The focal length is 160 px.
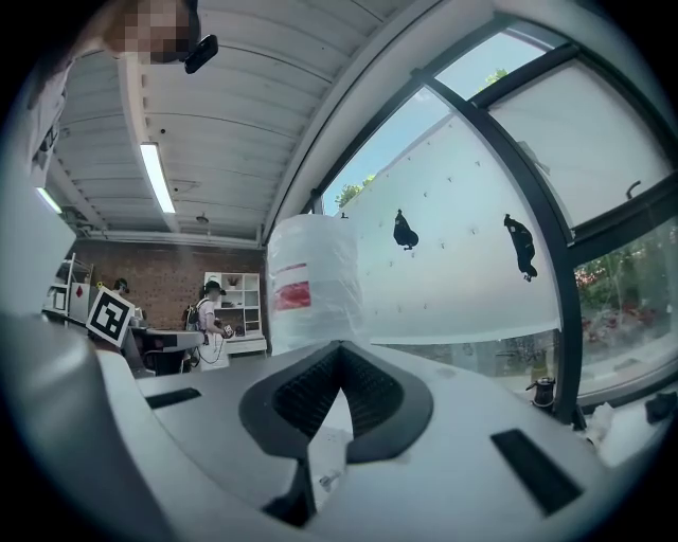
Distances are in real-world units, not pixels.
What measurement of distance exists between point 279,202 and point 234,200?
2.853ft

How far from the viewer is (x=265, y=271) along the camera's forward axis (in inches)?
134.16

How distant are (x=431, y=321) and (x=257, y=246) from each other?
355.5 centimetres

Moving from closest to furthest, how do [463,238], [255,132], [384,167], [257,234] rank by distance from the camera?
[463,238] → [384,167] → [255,132] → [257,234]

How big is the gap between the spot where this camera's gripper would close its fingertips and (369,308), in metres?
1.10

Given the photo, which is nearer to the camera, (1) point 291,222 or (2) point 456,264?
(1) point 291,222

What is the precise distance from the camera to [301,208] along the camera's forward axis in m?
2.33

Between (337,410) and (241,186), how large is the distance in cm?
283.3

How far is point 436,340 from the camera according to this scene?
2.330 feet

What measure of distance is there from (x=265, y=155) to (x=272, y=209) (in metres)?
0.95

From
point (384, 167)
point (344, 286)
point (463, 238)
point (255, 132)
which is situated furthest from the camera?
point (255, 132)

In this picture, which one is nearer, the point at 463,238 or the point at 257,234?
the point at 463,238

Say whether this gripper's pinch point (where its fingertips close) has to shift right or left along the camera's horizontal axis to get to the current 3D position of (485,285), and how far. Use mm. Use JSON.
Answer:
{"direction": "right", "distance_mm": 629}

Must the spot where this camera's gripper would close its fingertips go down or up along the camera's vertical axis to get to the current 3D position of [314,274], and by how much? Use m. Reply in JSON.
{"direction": "up", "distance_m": 0.037}

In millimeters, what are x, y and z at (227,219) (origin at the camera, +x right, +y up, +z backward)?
(-2286, 975, -2786)

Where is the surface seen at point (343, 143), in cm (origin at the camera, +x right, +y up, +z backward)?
(4.1, 121.8, -133.2)

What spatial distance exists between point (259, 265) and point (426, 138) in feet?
11.85

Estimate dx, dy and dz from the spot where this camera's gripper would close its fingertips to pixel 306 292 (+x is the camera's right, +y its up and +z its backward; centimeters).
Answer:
(-6.5, -0.2, -23.4)

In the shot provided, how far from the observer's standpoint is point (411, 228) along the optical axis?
0.87 metres

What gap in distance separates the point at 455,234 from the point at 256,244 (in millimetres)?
3585

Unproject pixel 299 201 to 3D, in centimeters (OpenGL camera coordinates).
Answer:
(-58.3, 95.5, -217.4)

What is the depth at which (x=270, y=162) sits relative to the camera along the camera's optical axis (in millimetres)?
1789

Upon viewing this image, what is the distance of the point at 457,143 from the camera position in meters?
0.60

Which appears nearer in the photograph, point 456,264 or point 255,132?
point 456,264

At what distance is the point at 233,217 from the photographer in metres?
2.78

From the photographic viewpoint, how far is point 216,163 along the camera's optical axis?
61.65 inches

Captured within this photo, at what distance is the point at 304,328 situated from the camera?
324 mm
